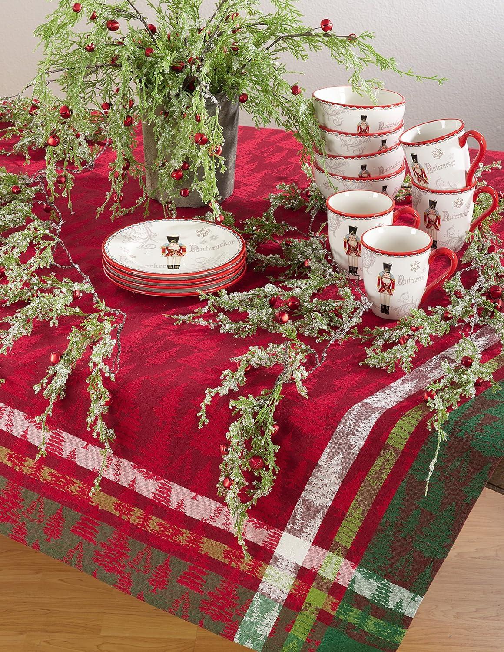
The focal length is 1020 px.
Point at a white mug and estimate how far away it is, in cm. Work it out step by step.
Location: (399, 268)
Edges: (387, 319), (409, 227)
Size in the image = √((409 − 387)² + (319 − 227)²) = 95 px
Actual size ≈ 12.6 cm
Distance from the camera = focal length × actual size / size in the image = 1020 × 12.6 / 95 = 135.3 cm
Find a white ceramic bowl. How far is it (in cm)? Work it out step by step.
Location: (358, 110)
Edges: (313, 106), (403, 113)
Size in the image = √((403 − 313)² + (113 − 106)²) = 90 px
Actual size ≈ 14.0 cm
Distance from the camera = focal length × actual size / size in the image = 1020 × 14.0 / 90 = 158.7 cm
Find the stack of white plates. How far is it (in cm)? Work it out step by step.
Location: (173, 257)
Edges: (103, 258), (245, 257)
Size in the image = √((245 − 103)² + (258 − 257)²) = 142 px
Actual size ≈ 20.7 cm
Distance from the camera = focal length × actual size / size in the image = 1020 × 20.7 / 142 = 148.7 cm
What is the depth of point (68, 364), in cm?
129.5
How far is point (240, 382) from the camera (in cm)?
126.0
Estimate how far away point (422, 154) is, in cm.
148.8
